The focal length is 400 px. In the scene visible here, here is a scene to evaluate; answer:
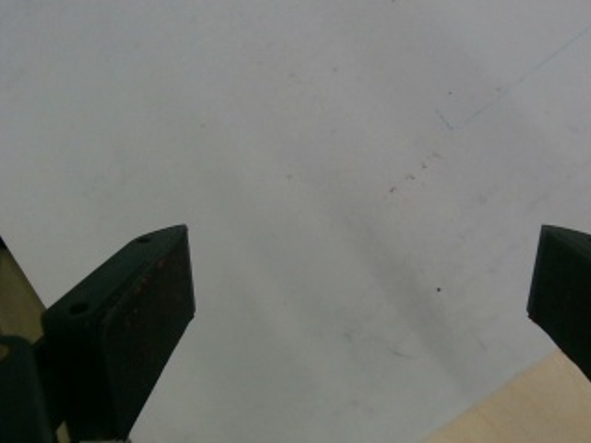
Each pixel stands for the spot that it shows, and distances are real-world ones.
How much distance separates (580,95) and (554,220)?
67mm

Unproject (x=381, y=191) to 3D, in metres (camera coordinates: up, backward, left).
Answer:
(0.017, -0.216, -0.047)

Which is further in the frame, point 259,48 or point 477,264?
point 259,48

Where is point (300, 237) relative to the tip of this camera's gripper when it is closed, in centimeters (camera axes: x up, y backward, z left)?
(-0.2, -11.2, 1.4)

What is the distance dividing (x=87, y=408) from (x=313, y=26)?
0.217 metres

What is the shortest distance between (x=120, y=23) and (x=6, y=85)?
0.274 ft

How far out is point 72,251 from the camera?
24.8 cm

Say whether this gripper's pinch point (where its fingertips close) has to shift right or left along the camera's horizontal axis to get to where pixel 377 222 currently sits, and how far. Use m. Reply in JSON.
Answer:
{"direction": "right", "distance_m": 0.028}

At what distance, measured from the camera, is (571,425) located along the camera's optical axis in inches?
7.85

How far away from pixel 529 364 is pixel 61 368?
21.5cm

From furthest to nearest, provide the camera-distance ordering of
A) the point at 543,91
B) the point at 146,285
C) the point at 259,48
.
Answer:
1. the point at 259,48
2. the point at 543,91
3. the point at 146,285

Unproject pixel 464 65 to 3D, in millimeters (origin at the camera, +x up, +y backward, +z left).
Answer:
(84, -210, -91)

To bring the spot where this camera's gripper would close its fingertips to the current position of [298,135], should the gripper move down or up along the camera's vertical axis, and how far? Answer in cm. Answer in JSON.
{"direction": "up", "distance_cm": 5.4}

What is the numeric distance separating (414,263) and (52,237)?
21.4 centimetres

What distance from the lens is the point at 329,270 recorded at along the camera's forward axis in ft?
0.722

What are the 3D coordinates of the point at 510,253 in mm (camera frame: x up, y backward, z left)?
(-17, -203, -113)

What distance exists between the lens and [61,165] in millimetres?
252

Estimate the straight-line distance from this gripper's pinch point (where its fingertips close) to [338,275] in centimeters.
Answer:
11.0

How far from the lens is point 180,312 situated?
0.299ft

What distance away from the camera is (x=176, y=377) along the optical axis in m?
0.235

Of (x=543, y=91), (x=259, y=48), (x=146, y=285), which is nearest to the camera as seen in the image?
(x=146, y=285)

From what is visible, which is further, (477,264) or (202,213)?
(202,213)

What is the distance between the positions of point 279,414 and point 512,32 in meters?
0.243

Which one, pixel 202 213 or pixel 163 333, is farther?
pixel 202 213

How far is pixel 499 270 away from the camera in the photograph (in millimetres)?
204

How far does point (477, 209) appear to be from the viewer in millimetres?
207

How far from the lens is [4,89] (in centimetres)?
26.1
